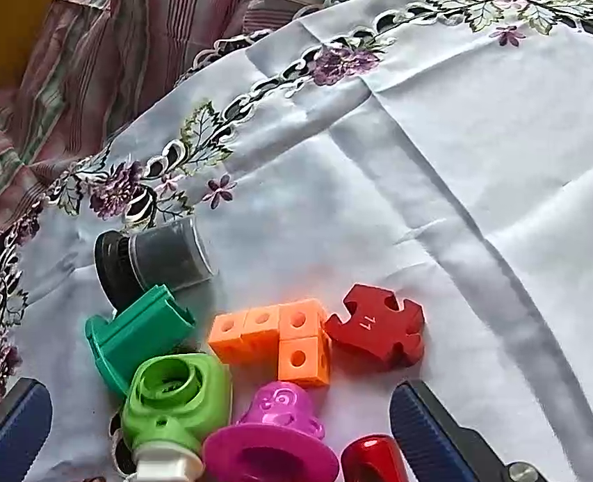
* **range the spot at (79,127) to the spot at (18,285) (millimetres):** 316
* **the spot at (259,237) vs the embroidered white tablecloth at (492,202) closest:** embroidered white tablecloth at (492,202)
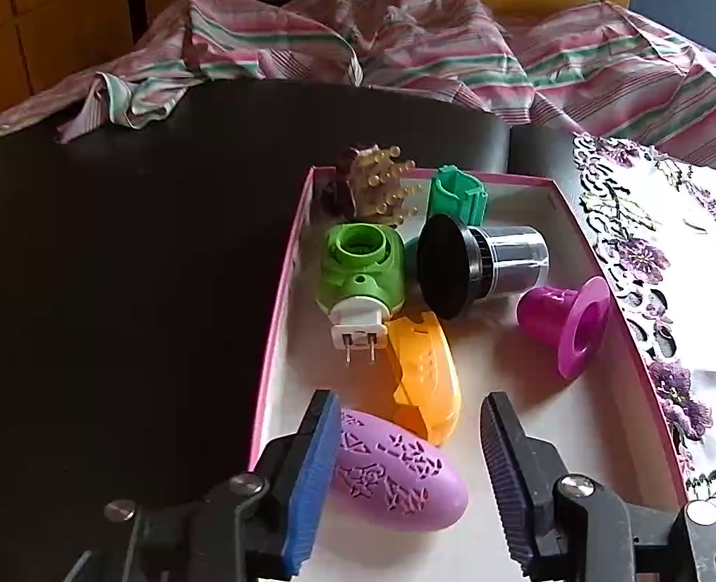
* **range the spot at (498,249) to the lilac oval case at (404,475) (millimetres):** 130
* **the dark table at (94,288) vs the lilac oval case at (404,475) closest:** lilac oval case
